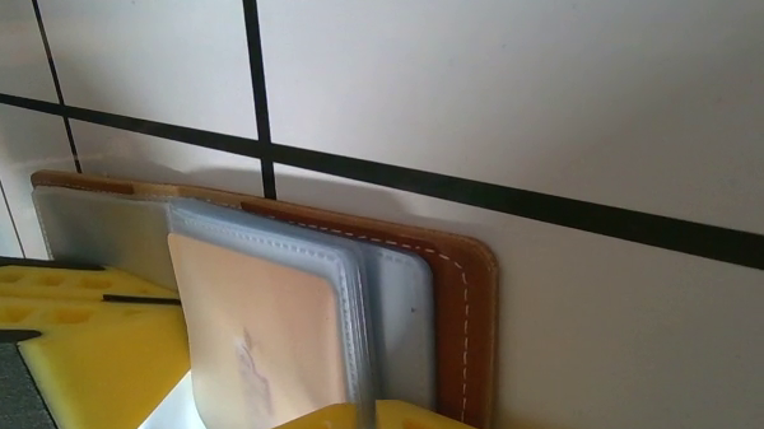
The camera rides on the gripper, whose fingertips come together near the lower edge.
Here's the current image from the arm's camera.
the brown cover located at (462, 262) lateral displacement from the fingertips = 1.4 centimetres right
